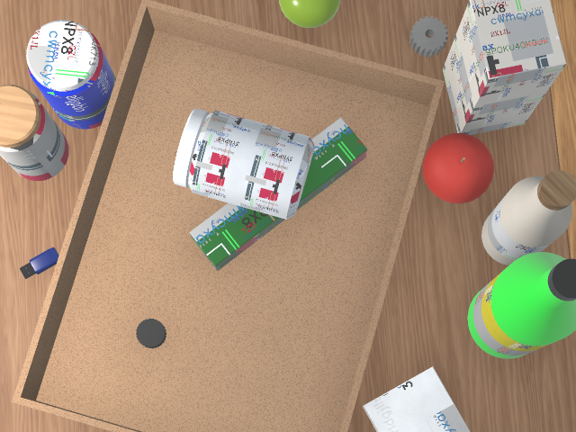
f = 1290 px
<question>How long would the jar at 243,162 be if I held it up to a ruler? Answer in cm. Return JSON.</question>
<answer>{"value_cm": 11.9}</answer>
<question>I'm about to grab the jar at 243,162. How wide is it? Answer in cm. Return JSON.</question>
<answer>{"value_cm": 7.9}</answer>
<question>Checking: how far is the box at 501,63 from the USB stick at 40,263? Answer in cm. Return JSON.</question>
<answer>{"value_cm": 48.7}</answer>
